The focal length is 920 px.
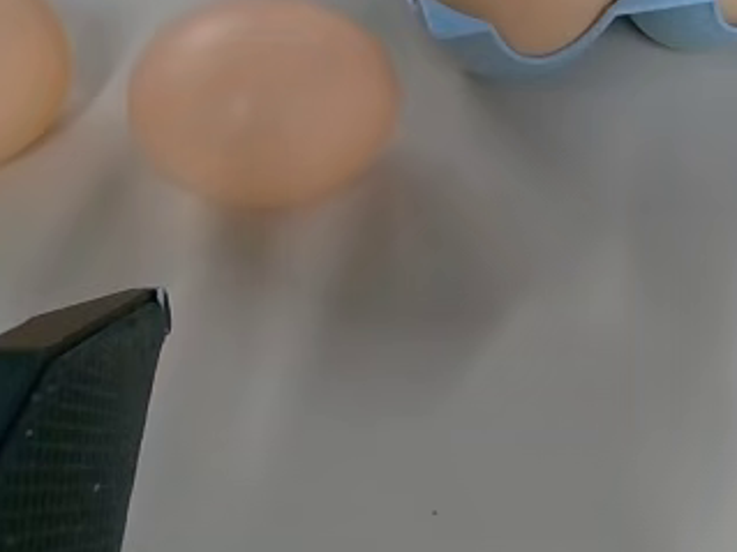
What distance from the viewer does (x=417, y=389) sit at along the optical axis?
16.4 cm

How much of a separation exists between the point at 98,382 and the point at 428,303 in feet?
0.31

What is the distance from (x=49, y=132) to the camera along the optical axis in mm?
196

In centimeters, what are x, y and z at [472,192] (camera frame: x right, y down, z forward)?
(2.1, -1.7, 18.5)

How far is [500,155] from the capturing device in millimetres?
190

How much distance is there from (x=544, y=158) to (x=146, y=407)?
0.12 m

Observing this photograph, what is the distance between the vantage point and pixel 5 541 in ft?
0.22

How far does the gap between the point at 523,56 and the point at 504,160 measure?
0.097ft

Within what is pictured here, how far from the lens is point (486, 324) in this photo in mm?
170

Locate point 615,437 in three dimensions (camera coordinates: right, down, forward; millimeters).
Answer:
(43, 28, 158)

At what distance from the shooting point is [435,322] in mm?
171

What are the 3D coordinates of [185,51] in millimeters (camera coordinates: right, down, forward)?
(-36, -44, 182)

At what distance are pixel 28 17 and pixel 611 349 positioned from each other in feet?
0.44

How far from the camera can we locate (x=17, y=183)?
189 mm

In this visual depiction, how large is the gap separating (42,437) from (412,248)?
0.369 feet

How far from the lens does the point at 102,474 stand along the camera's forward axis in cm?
8.5

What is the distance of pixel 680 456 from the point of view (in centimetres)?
15.5

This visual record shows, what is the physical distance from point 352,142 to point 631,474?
8.4 cm
